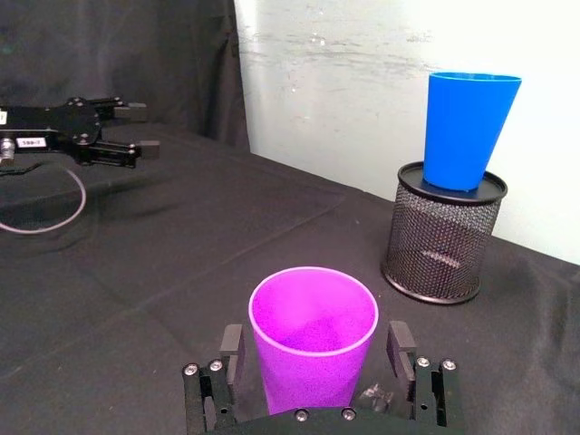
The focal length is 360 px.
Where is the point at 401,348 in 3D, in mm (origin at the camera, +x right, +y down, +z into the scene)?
(45, 53, 143)

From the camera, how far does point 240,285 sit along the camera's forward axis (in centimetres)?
31.7

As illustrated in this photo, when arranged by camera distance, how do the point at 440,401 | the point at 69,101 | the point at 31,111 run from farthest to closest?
the point at 69,101, the point at 31,111, the point at 440,401

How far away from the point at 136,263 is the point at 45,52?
0.597 meters

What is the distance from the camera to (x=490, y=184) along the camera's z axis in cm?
29.0

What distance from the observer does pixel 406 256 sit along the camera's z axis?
30.2 cm

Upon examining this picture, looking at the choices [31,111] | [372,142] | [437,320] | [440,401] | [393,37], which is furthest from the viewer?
[372,142]

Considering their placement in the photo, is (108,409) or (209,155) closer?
(108,409)

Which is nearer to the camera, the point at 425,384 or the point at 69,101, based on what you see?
the point at 425,384

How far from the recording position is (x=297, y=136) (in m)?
0.964

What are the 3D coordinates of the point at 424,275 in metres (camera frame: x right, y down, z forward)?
(0.113, 0.048, 0.297)

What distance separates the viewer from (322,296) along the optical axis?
0.208 meters

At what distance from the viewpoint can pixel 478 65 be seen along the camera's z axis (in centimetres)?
61.7

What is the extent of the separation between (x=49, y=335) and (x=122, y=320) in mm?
50

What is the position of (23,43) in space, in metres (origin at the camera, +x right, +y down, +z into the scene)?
(-0.498, -0.326, 0.663)

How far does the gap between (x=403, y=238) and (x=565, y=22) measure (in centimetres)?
49.1

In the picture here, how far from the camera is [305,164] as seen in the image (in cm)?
97.9

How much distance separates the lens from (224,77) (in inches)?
36.45

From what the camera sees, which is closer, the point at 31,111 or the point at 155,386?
the point at 155,386

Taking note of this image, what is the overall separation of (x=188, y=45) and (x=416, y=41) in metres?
0.509

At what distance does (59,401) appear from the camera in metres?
0.213

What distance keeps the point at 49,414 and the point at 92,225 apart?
0.799 feet

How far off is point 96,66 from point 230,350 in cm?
79.4
